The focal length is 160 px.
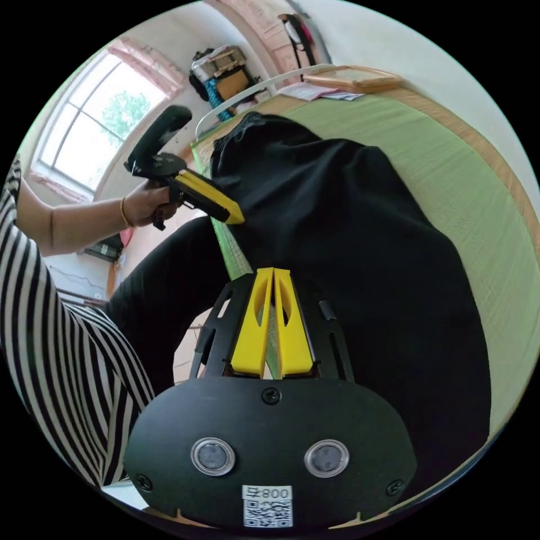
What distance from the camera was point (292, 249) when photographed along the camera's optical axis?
0.789 ft

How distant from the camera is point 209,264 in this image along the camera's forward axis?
354 millimetres

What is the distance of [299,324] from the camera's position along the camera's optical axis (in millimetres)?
78

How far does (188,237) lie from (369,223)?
36.6 cm

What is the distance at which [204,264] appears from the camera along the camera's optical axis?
1.141ft

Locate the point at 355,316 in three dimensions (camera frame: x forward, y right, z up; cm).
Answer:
(18.8, 10.6, -5.3)

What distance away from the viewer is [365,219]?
20.7 centimetres

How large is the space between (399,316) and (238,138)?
0.540 metres

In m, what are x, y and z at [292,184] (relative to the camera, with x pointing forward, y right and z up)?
(0.264, 0.034, 0.167)

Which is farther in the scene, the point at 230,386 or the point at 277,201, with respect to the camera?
the point at 277,201

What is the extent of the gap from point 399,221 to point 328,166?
15.2 cm

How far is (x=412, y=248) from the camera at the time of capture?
171mm

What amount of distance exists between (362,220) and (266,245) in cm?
15.7

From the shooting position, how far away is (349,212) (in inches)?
8.53

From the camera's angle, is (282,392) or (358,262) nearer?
(282,392)

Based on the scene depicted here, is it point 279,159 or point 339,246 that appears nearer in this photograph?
point 339,246

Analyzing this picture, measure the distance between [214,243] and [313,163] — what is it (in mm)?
272

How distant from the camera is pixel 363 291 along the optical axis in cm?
19.3

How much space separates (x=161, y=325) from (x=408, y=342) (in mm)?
458

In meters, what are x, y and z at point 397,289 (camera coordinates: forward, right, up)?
(0.174, 0.164, -0.019)

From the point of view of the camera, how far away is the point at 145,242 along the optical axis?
2007 mm

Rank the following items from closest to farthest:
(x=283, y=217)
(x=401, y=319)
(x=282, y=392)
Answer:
(x=282, y=392)
(x=401, y=319)
(x=283, y=217)

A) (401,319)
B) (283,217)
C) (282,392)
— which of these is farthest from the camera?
(283,217)
